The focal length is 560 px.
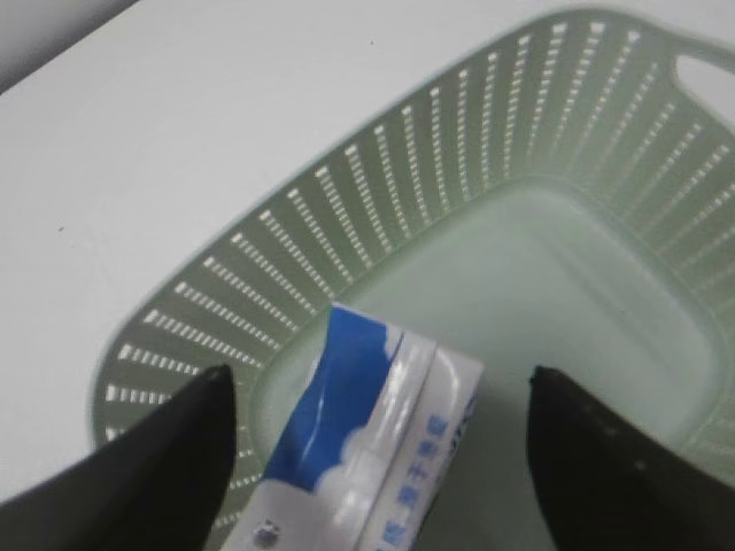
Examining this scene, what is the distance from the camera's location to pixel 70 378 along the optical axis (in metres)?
0.251

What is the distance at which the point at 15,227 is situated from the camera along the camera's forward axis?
0.279 metres

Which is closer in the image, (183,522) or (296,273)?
(183,522)

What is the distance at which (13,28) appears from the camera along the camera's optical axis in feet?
1.046

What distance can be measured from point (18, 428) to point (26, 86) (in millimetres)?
181

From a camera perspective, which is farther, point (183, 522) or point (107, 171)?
point (107, 171)

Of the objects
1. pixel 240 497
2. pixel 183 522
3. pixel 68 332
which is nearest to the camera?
pixel 183 522

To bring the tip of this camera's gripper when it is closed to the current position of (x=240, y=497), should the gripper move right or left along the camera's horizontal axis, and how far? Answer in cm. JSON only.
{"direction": "left", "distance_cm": 4.8}

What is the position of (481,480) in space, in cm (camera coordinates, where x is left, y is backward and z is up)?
(-4.2, -21.7, -8.5)

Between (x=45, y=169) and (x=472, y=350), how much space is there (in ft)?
0.755

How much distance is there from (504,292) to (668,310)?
0.212ft

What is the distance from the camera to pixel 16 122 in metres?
0.300

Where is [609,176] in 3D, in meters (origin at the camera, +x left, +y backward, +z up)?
(-0.096, -0.229, 0.034)

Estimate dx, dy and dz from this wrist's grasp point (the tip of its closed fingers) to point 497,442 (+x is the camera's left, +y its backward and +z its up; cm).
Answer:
(-4.7, -10.0, -3.9)

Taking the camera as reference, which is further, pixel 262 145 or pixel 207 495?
pixel 262 145

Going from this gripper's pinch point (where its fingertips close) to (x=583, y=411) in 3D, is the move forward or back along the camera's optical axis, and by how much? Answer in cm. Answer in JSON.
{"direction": "back", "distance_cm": 2.4}

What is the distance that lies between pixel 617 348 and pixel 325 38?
0.674ft

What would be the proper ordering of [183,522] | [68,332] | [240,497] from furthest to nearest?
[68,332] > [240,497] > [183,522]

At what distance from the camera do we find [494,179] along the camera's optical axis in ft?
0.814

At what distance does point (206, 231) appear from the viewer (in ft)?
0.876

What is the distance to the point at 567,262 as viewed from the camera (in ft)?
0.784

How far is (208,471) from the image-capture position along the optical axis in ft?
0.342

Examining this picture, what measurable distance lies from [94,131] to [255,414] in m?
0.172

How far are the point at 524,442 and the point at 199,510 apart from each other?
0.496 ft

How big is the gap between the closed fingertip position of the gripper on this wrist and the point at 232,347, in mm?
115

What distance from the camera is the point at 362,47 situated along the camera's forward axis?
290 mm

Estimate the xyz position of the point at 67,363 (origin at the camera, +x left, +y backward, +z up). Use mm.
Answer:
(135, -253, -46)
